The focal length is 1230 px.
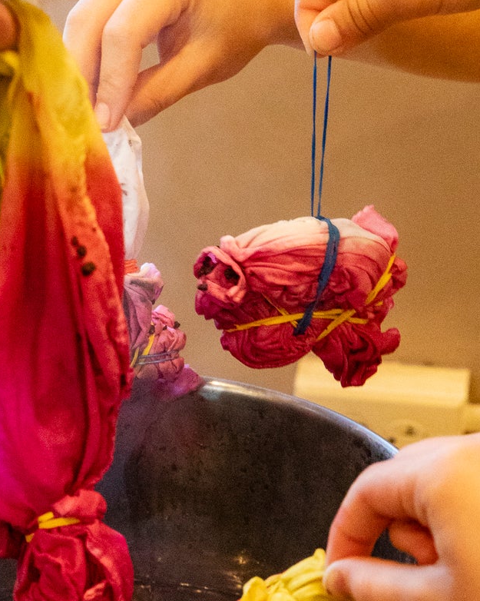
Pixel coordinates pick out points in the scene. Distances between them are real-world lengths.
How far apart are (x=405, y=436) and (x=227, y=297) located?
48 cm

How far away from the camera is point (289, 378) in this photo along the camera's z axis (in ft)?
3.65

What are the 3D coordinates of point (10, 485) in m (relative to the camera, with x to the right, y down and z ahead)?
(-0.10, 0.08, 0.51)

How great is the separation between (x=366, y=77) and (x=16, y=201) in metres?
0.61

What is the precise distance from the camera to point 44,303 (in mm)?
500

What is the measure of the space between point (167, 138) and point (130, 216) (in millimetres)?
451

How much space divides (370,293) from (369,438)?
8cm

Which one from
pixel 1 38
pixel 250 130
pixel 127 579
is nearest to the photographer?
pixel 1 38

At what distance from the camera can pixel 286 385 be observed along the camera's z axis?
1.12 m

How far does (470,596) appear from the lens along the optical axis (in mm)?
455

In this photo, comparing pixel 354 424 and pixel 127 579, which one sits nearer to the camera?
pixel 127 579

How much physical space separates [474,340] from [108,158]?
0.66 m

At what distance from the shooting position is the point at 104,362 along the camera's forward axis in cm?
50

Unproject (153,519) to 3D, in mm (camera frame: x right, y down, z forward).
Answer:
(-55, 140, 778)

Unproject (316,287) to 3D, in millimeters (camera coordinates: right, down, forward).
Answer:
(37, -6, 622)

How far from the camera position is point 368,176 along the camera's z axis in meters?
1.07

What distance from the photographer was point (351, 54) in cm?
83

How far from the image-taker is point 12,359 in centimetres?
50

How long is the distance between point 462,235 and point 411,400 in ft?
0.48

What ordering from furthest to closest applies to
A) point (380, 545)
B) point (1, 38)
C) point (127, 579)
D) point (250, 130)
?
point (250, 130) > point (380, 545) > point (127, 579) > point (1, 38)

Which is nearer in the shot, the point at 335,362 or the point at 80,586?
the point at 80,586

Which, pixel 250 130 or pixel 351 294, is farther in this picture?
pixel 250 130

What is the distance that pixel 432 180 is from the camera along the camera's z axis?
106cm
